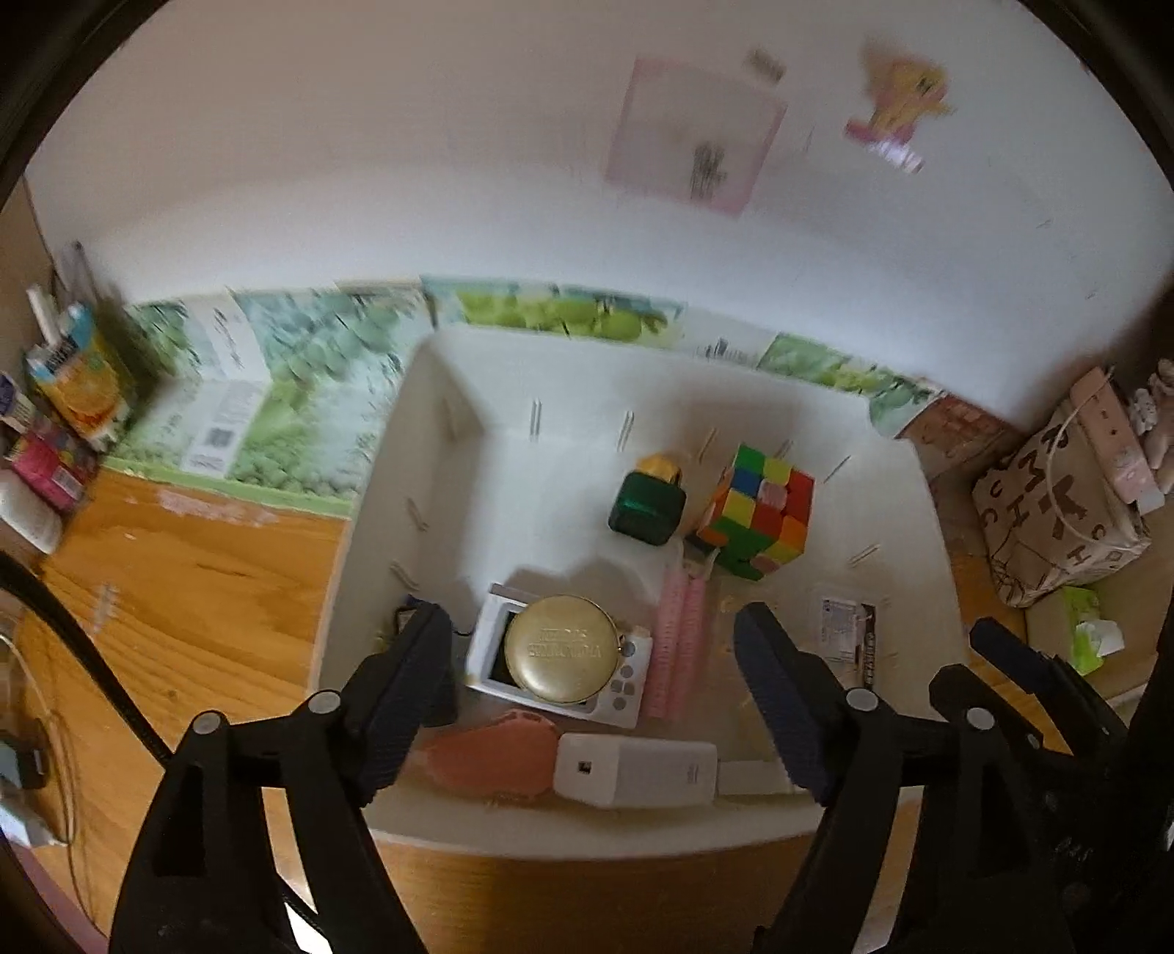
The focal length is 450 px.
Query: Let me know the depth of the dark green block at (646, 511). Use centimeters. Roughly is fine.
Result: Approx. 25 centimeters
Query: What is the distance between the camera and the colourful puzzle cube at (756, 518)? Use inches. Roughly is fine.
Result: Approx. 9 inches
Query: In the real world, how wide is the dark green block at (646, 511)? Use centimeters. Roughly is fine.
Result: Approx. 4 centimeters
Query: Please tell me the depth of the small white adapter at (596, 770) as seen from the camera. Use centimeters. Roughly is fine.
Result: Approx. 16 centimeters
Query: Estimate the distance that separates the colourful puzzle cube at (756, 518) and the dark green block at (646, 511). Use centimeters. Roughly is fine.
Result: Approx. 6 centimeters
